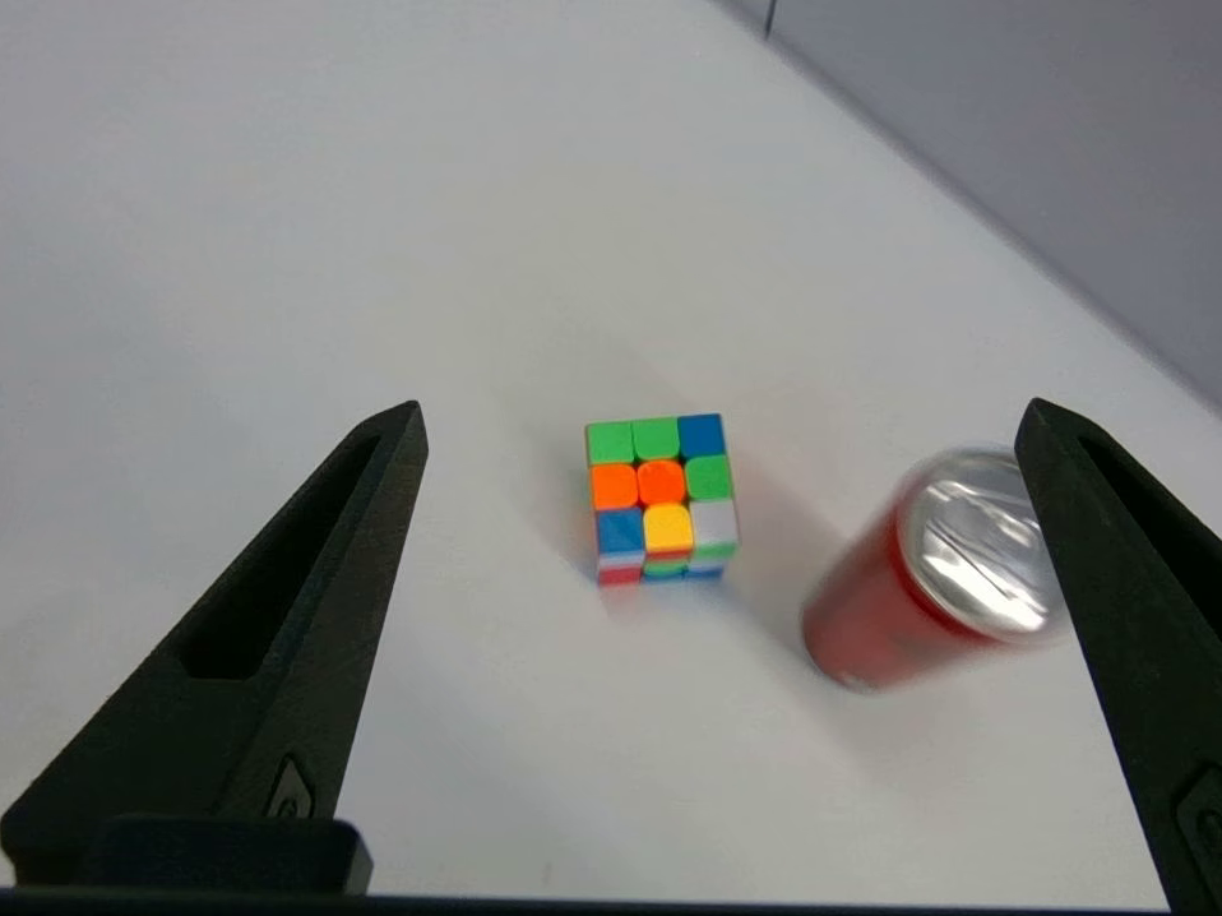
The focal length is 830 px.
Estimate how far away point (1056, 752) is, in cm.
38.8
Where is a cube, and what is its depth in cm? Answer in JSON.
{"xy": [660, 463], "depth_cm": 35.1}
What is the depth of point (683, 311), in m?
0.474
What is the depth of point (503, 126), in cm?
51.6
